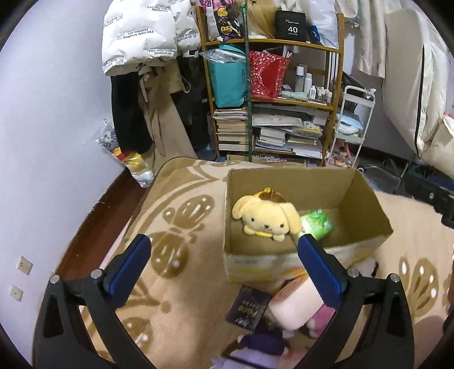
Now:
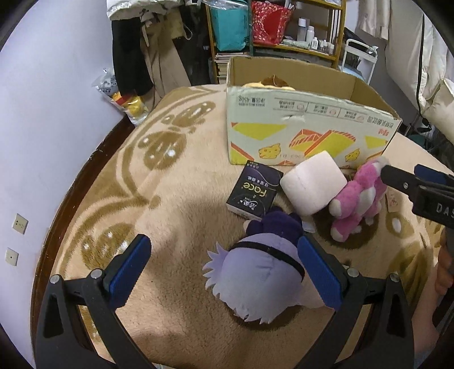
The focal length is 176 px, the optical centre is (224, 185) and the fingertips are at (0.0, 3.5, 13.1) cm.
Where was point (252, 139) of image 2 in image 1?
[246, 275]
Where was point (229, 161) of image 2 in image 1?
[227, 281]
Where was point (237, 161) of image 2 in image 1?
[234, 281]
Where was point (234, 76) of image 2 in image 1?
[232, 188]
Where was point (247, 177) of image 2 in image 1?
[241, 302]
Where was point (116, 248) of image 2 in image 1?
[136, 335]
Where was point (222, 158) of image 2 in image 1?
[221, 277]
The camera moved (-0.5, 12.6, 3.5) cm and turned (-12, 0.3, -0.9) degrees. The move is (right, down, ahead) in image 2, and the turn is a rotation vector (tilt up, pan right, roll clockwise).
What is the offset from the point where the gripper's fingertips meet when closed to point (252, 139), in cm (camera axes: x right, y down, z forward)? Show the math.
Same point in image 1: (246, 275)
Lens distortion: too large to triangulate
Depth by eye ≈ 19.7 cm
Right of the camera ≈ 3.2 cm
Down from the camera ≈ -5.3 cm
Offset = (right, down, depth) - fingertips = (3.2, -5.3, 19.7) - (0.0, 3.5, 13.1) = (3.2, -8.8, 6.6) cm
Would closing now pinch that exact spot? no
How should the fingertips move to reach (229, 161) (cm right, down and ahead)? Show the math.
Same point in image 1: (227, 281)
Lens distortion: too large to triangulate
Depth by eye ≈ 23.4 cm
Right of the camera = (x - centre x) · depth / focal length = (229 - 224) · 23.4 / 176 = 0.7 cm
Down from the camera = (y - centre y) · depth / focal length = (161 - 185) · 23.4 / 176 = -3.2 cm
Offset = (right, down, depth) - fingertips = (0.7, -3.2, 23.4) - (0.0, 3.5, 13.1) = (0.7, -6.7, 10.3) cm
Would closing now pinch that exact spot? no
